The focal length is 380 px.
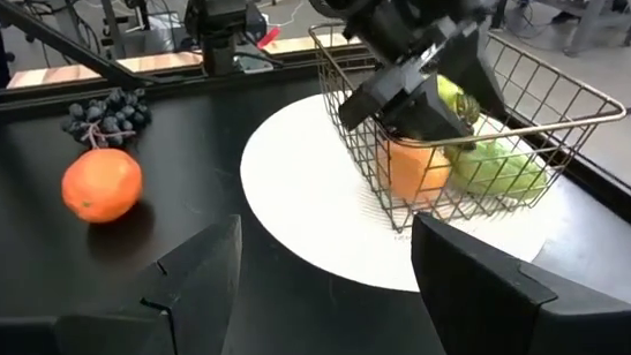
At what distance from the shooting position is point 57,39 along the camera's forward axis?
0.482 m

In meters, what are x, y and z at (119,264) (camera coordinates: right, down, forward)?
(-0.180, 0.080, 0.337)

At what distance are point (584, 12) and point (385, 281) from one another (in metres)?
3.244

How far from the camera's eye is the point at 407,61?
279 millimetres

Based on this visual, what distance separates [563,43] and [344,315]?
3373 millimetres

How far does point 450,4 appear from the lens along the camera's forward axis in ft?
0.885

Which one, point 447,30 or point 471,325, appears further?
point 447,30

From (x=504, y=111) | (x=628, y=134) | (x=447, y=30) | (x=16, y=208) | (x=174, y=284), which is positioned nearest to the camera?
(x=174, y=284)

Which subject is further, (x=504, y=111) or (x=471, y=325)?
(x=504, y=111)

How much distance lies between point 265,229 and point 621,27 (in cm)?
359.3

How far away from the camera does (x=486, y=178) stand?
39.2 centimetres

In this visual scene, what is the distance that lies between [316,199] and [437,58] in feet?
0.599

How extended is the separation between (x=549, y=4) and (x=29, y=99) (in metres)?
3.544

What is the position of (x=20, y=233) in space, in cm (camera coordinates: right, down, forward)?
(-29.6, 5.6, 36.0)

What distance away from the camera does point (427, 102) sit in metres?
0.283

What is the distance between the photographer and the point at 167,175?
433mm

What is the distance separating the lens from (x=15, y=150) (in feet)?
1.522

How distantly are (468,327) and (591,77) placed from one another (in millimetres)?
3060

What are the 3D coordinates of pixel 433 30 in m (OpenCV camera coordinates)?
(0.090, -0.113, 0.288)

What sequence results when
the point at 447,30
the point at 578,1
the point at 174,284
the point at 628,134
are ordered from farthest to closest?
1. the point at 578,1
2. the point at 628,134
3. the point at 447,30
4. the point at 174,284

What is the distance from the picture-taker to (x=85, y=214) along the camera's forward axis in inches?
13.49

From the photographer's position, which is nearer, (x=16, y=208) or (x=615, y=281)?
(x=615, y=281)

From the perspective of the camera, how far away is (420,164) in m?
0.334
